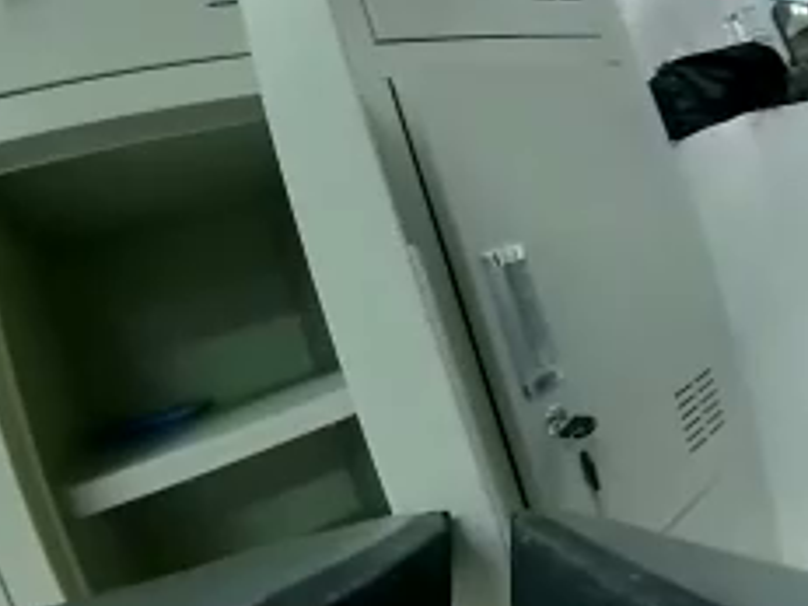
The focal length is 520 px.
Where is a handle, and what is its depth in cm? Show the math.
Position in the image: (519, 306)
Edges: (502, 248), (545, 392)
Span in the image = sqrt((545 - 502)**2 + (392 - 248)**2) = 150 px
Actual span ~ 11.9 cm
Distance from the camera = focal length * actual span / span in the image = 520 * 11.9 / 150 = 41.3 cm
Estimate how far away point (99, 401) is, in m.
0.535
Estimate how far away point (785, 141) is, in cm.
56.9
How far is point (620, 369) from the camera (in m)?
0.447
